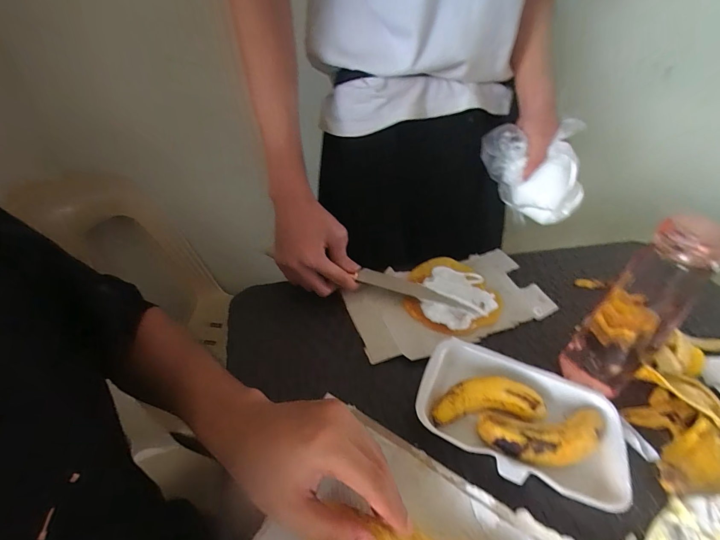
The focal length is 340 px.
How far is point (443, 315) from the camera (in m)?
0.472
